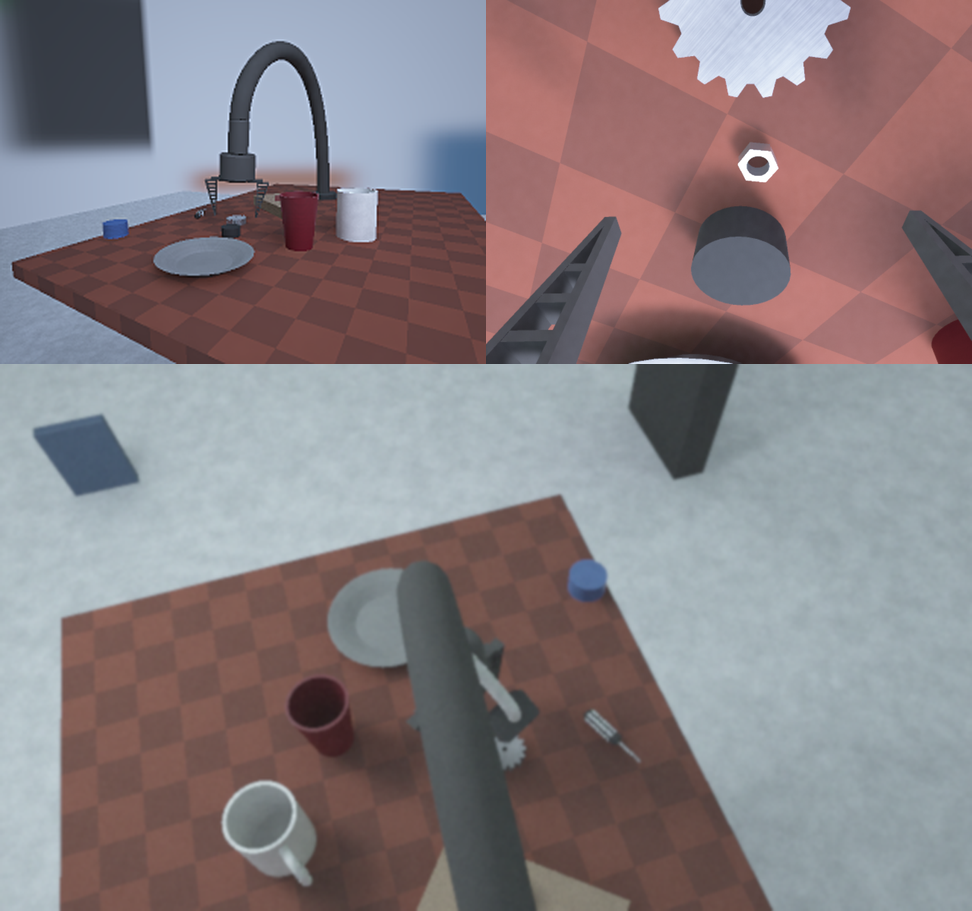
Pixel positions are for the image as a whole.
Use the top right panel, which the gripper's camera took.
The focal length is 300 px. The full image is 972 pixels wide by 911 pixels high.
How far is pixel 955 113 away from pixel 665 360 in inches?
6.92

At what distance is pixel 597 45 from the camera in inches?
3.84

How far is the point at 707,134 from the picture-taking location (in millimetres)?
112

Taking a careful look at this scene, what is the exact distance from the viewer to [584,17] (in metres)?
0.093

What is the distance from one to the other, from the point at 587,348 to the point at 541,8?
199 mm

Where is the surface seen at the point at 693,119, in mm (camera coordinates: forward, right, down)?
(109, -13, -23)

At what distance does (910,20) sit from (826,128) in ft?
0.128

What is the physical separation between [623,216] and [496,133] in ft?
0.191

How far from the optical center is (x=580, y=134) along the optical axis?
0.115 m

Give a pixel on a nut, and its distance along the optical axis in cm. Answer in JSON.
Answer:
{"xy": [757, 171], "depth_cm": 11.5}

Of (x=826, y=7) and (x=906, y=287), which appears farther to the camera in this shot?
(x=906, y=287)

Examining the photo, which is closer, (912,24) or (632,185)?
(912,24)

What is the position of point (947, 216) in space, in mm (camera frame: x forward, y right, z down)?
(124, 91, 14)

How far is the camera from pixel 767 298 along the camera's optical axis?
0.423 ft

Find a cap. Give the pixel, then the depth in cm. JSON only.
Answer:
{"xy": [741, 256], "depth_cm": 11.7}

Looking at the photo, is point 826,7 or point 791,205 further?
point 791,205

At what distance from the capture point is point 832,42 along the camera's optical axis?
93 mm

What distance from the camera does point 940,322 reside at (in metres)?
0.161

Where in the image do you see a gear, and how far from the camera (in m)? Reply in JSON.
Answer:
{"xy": [752, 38], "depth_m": 0.081}

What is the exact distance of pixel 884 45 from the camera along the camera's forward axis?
0.092 meters
